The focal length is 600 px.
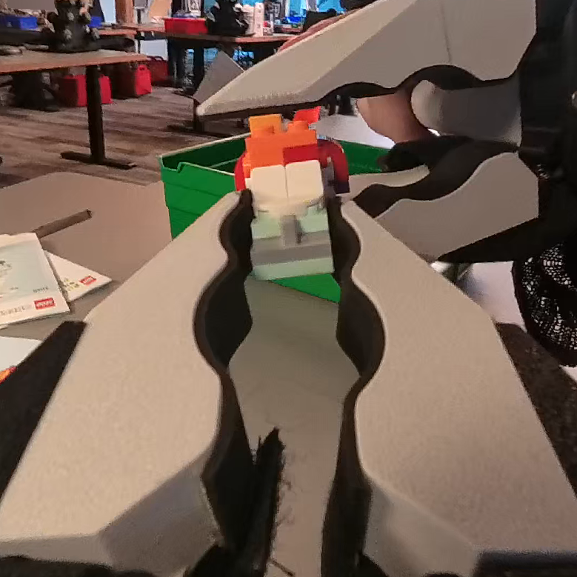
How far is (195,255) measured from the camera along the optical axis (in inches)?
4.32

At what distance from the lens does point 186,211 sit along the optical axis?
592mm

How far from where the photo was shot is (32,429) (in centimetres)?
7.7

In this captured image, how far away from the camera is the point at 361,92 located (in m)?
0.156

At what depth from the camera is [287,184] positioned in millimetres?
131

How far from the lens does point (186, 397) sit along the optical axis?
0.082 meters
